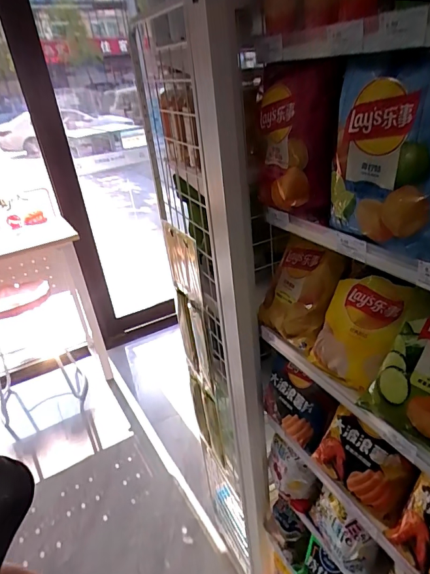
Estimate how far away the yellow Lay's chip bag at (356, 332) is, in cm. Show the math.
Edges: (384, 277), (336, 379)
Real size ≈ 16.3 cm
Size in pixels = √((384 − 336)² + (379 − 277)²) = 113 px
Focal length ≈ 410 px
Distance from the camera = focal length × real size ÷ size in pixels = 410 × 16.3 ÷ 113 = 59.1 cm
